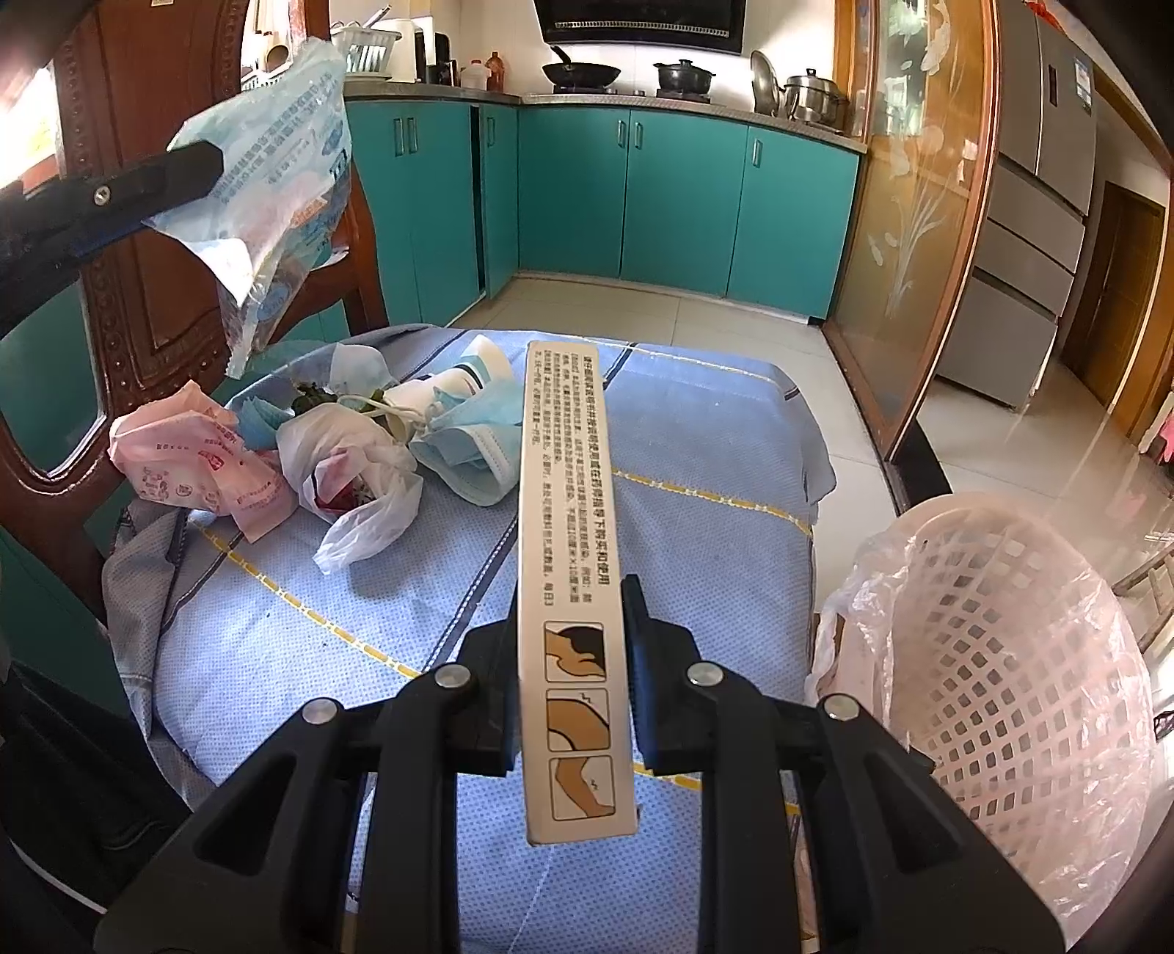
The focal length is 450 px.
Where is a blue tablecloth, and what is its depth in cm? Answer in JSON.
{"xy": [698, 514], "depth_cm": 24.3}
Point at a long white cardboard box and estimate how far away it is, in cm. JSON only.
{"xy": [569, 529], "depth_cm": 10.3}
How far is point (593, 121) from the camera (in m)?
1.266
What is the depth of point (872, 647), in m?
0.122
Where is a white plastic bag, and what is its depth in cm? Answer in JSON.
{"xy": [353, 478], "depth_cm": 20.9}
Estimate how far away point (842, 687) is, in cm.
12.2
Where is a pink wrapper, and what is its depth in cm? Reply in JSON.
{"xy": [199, 463], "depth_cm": 20.8}
